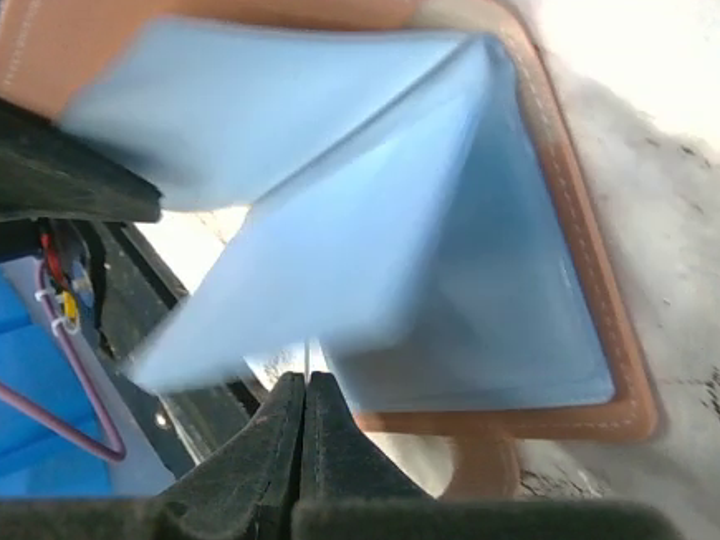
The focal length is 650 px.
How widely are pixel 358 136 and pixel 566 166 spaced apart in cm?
4.0

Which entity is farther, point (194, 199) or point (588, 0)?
point (194, 199)

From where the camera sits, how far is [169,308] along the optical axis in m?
0.321

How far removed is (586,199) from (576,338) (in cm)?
2.7

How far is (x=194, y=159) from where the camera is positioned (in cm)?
14.5

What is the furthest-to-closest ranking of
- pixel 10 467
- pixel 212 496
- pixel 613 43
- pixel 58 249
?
pixel 10 467 → pixel 58 249 → pixel 613 43 → pixel 212 496

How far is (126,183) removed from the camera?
0.454 ft

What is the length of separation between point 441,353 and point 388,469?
0.070 meters

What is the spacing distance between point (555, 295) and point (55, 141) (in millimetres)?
102

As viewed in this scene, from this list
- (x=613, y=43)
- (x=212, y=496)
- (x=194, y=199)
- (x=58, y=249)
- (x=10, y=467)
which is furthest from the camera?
(x=10, y=467)

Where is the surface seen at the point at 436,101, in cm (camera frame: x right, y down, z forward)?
(1.3, -2.9, 11.6)

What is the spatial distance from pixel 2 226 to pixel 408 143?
0.372 m

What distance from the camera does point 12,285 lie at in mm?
615

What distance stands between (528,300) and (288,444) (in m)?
0.060

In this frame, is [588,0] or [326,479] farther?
[588,0]

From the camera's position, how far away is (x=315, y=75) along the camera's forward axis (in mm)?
117

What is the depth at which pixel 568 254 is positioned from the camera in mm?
124

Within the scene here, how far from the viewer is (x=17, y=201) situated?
0.469ft

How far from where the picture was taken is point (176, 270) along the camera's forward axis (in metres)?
0.291

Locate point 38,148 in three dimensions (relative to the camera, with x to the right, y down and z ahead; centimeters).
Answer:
(-6.2, -2.3, 12.3)

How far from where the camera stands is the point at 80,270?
392 mm

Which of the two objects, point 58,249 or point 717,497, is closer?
point 717,497

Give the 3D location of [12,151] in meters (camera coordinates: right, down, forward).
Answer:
(-0.065, -0.022, 0.120)
